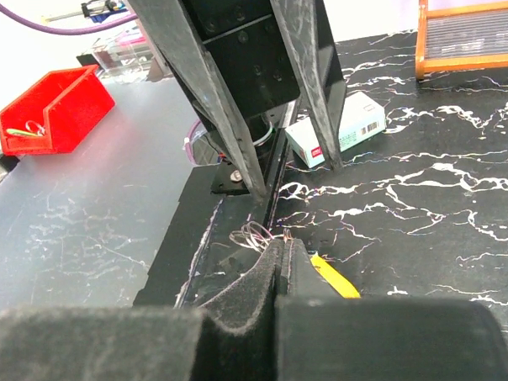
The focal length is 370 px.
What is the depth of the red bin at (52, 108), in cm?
62.5
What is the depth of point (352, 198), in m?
0.396
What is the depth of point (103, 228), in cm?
46.0
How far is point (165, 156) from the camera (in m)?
0.537
